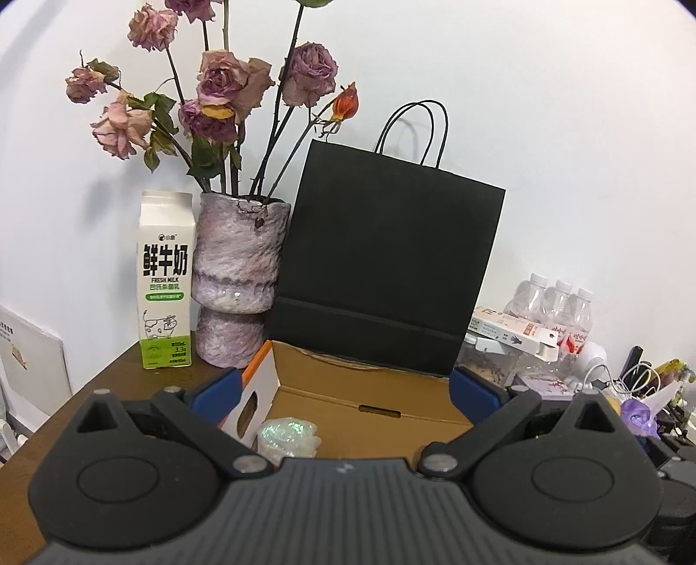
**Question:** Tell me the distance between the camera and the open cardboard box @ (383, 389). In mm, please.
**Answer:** About 417 millimeters

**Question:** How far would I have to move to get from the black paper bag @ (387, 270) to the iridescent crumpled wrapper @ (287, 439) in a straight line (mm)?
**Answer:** About 233 millimeters

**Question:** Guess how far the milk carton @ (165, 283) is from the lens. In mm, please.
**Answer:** About 364 millimeters

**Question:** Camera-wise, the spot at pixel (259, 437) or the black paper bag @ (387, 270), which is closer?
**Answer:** The spot at pixel (259, 437)

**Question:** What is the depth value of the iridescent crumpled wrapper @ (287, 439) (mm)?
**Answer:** About 267 millimeters

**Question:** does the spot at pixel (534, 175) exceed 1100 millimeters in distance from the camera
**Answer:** No

